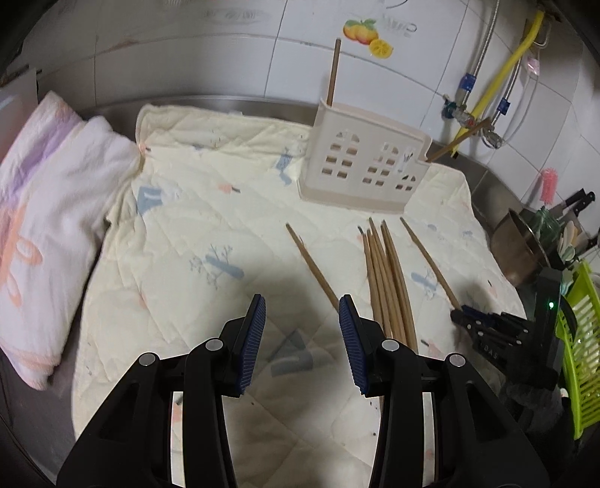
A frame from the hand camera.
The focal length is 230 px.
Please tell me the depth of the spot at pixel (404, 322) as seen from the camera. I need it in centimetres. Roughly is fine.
approx. 23 centimetres

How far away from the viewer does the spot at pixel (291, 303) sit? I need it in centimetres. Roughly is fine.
approx. 23 centimetres

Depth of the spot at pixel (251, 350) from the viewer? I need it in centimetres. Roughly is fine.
approx. 8 centimetres

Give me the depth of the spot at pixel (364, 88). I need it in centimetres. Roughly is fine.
approx. 34 centimetres

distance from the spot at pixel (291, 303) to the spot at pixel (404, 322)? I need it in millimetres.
approx. 131 millimetres

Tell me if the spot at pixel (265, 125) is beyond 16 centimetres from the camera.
yes

